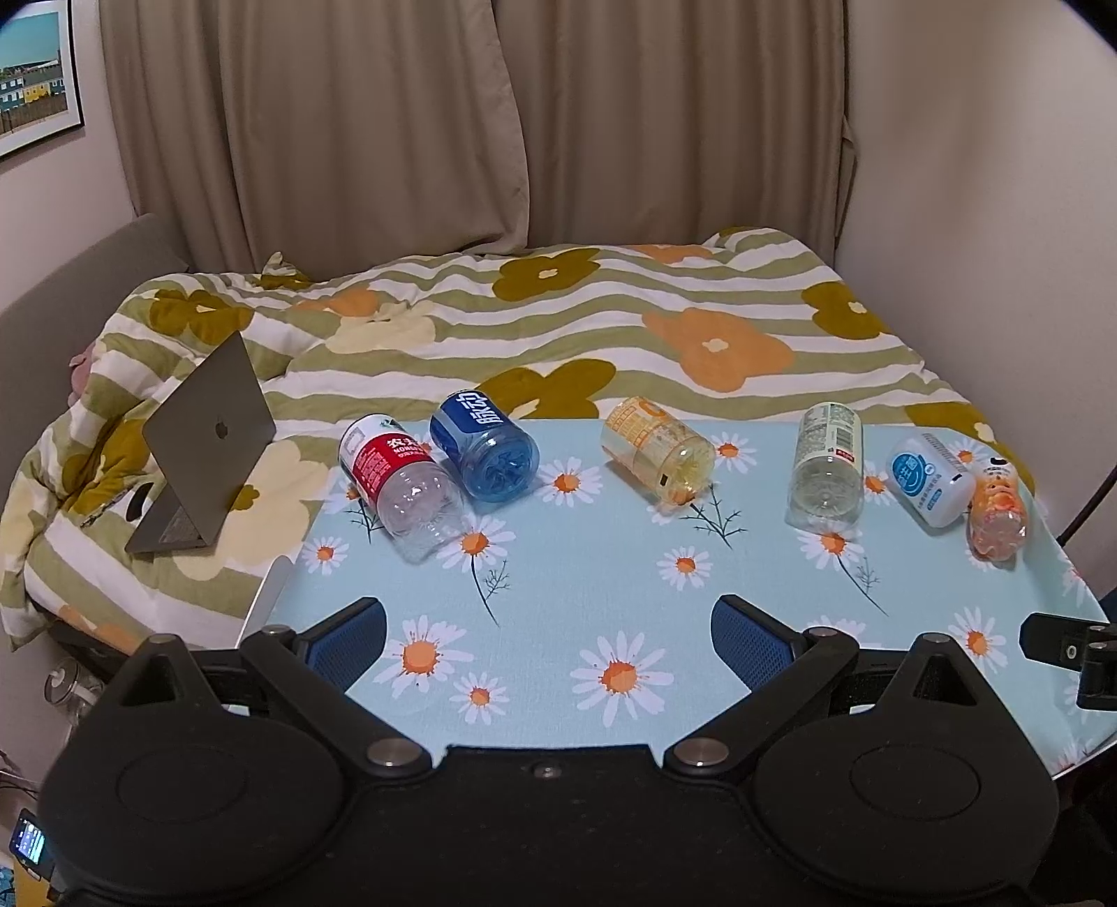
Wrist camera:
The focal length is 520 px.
Ranking the blue cup and the flowered quilt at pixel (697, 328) by depth, the farther comes out as the flowered quilt.
The real-world length of the blue cup comes to approximately 103 millimetres.
The width across the blue cup works out to 60 millimetres.
The scene depth at the daisy tablecloth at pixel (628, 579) is 365 millimetres.
